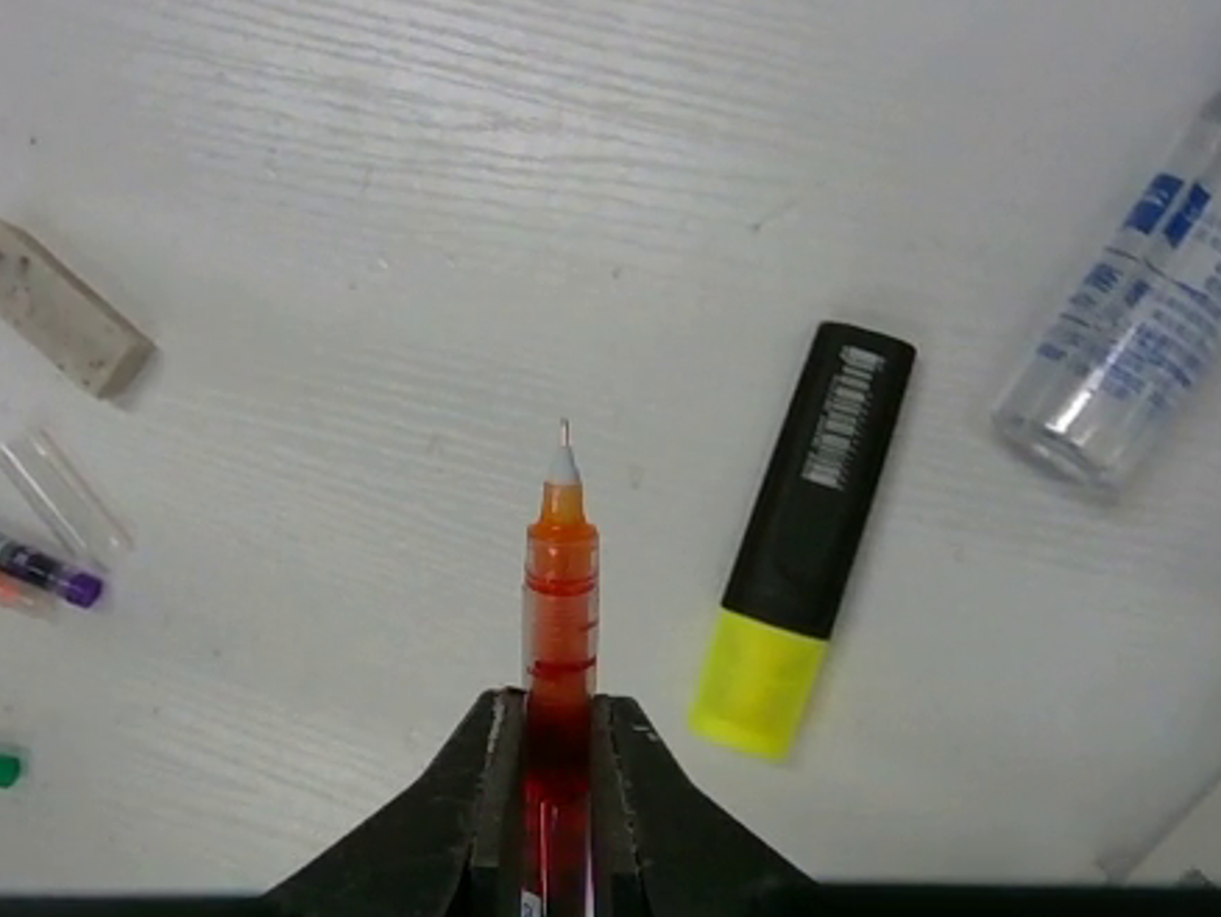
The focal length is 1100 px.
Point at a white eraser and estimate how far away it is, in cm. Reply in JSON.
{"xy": [12, 268], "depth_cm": 29.5}
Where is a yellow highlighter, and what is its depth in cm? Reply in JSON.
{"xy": [804, 533], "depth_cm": 25.8}
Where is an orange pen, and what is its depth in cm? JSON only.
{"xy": [561, 542], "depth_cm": 13.6}
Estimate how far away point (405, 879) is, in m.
0.083
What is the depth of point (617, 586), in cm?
28.2
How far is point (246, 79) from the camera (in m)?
0.288
